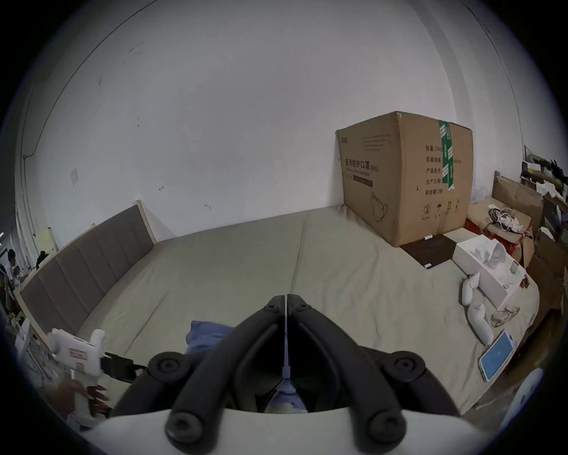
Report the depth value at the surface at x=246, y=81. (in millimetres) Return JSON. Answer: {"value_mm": 756}
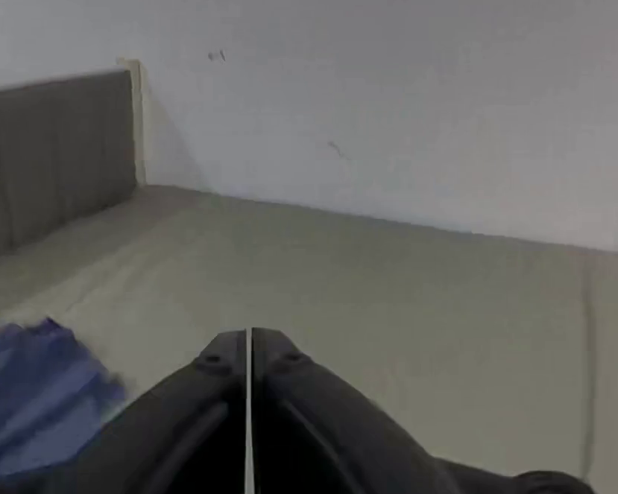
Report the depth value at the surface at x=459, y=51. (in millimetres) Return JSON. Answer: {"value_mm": 838}
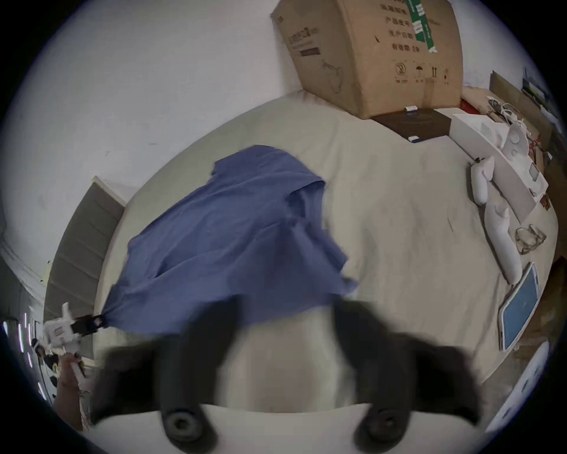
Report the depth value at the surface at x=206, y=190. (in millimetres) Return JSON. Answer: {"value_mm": 362}
